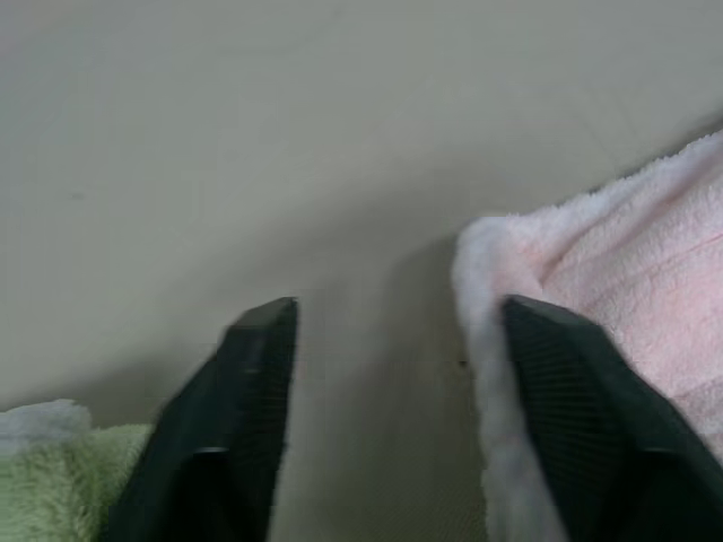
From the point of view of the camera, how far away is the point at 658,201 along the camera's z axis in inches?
4.27

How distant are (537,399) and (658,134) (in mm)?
91

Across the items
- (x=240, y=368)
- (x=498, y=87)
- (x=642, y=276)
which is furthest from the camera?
(x=498, y=87)

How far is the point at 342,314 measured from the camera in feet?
0.42

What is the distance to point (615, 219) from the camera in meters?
0.11

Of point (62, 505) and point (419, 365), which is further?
point (419, 365)

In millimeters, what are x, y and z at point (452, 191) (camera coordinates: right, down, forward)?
(28, -25, 134)

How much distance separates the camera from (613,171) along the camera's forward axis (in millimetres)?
119

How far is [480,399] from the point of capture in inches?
3.56

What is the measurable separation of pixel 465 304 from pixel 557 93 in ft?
0.29

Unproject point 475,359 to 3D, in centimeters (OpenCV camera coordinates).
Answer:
(2.5, 1.8, 9.5)

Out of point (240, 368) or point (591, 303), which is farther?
point (591, 303)

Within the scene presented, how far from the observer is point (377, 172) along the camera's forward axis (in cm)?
14.9

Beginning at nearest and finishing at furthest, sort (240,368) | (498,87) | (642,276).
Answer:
(240,368), (642,276), (498,87)

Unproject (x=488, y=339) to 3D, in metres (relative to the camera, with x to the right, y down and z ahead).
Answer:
(0.027, 0.014, 0.094)

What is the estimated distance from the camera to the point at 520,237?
0.394 feet

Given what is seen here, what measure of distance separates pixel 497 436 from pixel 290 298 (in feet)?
0.17

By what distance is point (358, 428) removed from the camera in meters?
0.11

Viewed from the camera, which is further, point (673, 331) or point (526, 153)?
point (526, 153)

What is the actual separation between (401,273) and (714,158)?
8.4 cm

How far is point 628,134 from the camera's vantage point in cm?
12.6

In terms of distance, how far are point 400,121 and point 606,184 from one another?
71 millimetres
